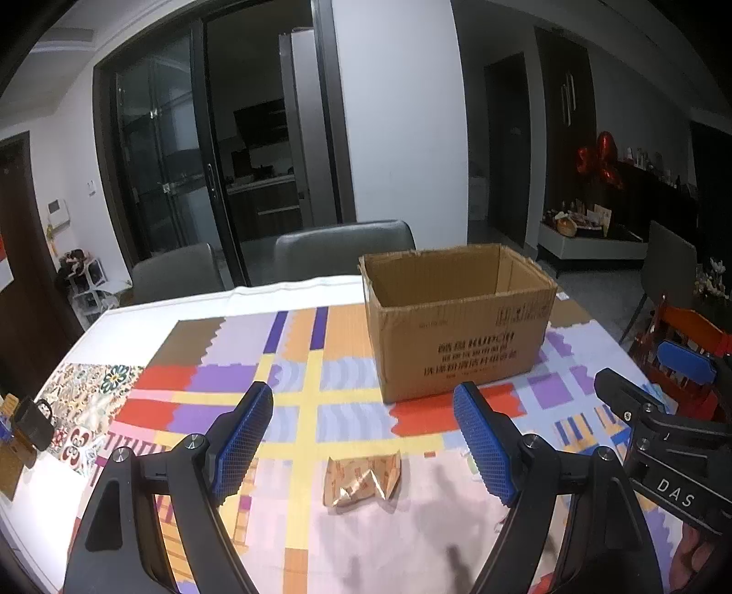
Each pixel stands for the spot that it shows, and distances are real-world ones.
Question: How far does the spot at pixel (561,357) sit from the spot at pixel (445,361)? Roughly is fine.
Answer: They're about 24 centimetres apart.

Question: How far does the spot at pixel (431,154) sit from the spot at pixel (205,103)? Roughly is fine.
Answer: They're about 124 centimetres apart.

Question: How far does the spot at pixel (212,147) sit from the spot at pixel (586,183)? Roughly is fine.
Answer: They're about 300 centimetres apart.

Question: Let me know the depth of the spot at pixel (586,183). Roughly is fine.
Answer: 182 centimetres, roughly.

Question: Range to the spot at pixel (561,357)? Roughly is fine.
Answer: I'd estimate 39 centimetres.

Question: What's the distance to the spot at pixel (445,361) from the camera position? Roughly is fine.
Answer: 33 centimetres or so.

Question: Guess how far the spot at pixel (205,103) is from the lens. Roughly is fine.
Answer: Somewhere near 102 centimetres.

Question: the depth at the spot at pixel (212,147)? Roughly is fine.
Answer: That's 118 centimetres.

